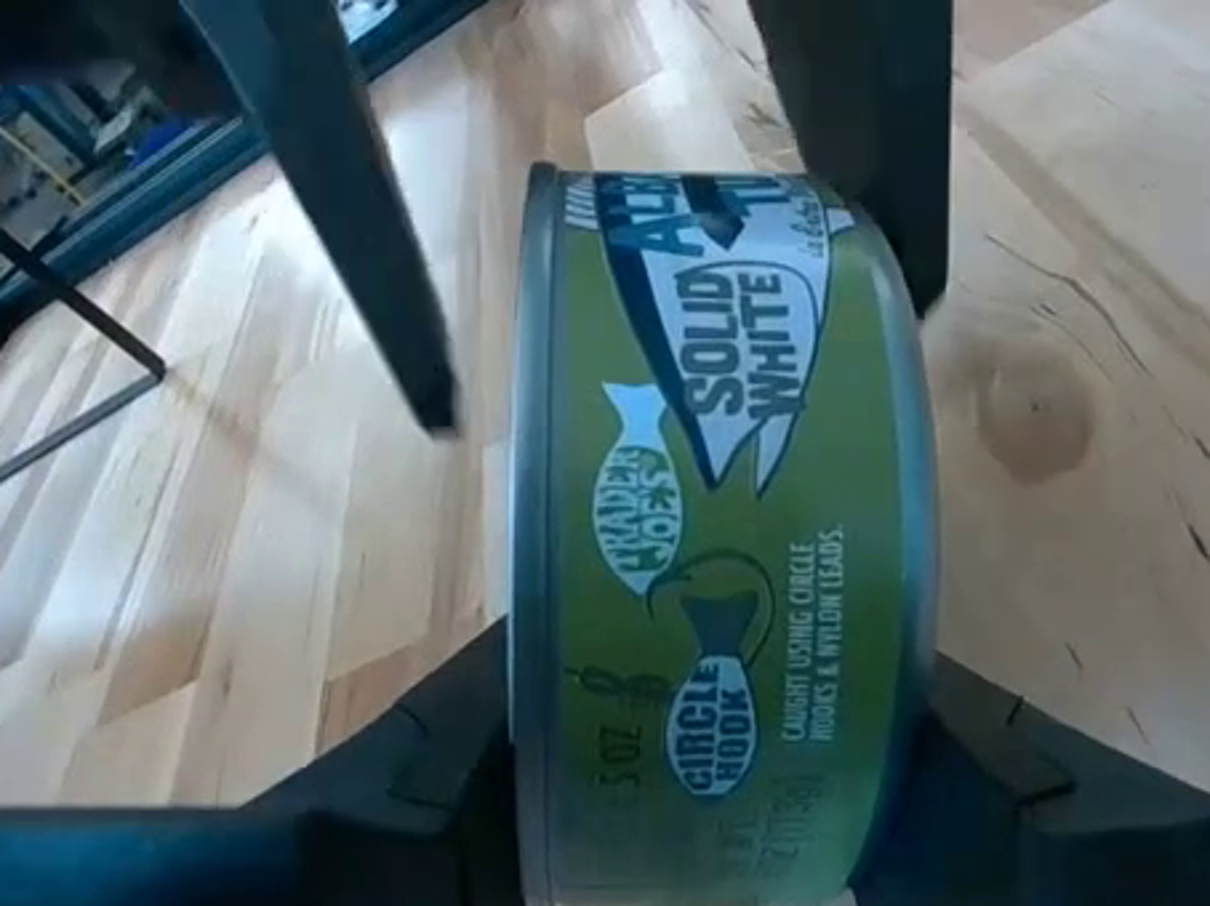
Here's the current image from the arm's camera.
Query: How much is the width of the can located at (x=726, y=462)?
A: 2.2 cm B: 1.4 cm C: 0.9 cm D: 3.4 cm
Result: D: 3.4 cm
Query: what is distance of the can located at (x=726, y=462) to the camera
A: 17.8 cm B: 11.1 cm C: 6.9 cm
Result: C: 6.9 cm
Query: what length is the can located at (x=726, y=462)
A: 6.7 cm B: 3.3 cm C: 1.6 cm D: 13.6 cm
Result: A: 6.7 cm
